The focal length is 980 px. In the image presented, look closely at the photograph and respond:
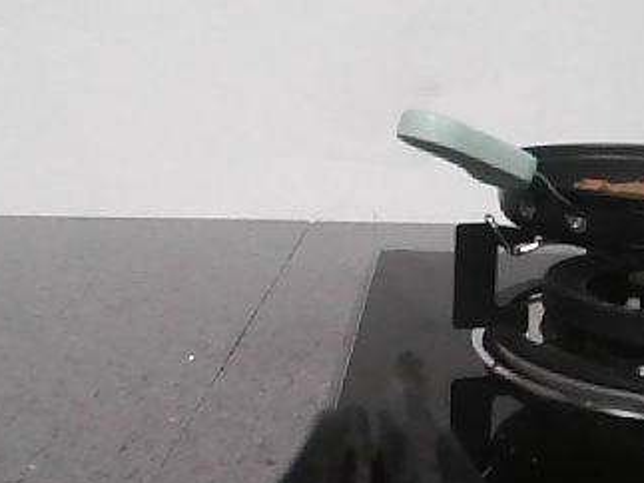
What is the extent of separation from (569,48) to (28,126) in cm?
41.4

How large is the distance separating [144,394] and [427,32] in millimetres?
381

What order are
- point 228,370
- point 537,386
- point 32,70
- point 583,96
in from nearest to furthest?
point 537,386
point 228,370
point 583,96
point 32,70

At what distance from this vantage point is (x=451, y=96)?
72.6 cm

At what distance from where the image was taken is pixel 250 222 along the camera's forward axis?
770 millimetres

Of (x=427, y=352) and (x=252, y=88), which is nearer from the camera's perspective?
(x=427, y=352)

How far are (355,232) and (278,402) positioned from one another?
12.33 inches

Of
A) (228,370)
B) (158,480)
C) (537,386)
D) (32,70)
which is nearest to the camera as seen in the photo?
(158,480)

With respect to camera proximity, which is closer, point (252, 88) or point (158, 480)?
point (158, 480)

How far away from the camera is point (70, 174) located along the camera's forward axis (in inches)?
30.75

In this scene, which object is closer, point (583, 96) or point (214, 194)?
point (583, 96)

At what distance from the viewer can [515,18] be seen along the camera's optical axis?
0.704m

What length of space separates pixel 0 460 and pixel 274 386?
0.121 m

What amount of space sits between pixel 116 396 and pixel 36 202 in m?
0.383

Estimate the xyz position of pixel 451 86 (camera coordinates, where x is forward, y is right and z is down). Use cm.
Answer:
(72.4, 9.6, -11.5)

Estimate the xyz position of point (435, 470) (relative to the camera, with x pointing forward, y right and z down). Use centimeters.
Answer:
(10.5, 1.2, 2.5)

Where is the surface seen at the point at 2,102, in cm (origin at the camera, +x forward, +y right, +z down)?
(77.1, -24.3, -10.6)

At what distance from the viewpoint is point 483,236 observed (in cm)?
44.2

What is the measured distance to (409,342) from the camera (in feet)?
1.623

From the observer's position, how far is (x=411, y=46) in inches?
28.34

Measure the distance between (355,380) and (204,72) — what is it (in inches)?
14.45

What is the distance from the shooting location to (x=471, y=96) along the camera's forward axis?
2.374ft

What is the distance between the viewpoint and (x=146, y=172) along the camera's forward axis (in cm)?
77.3
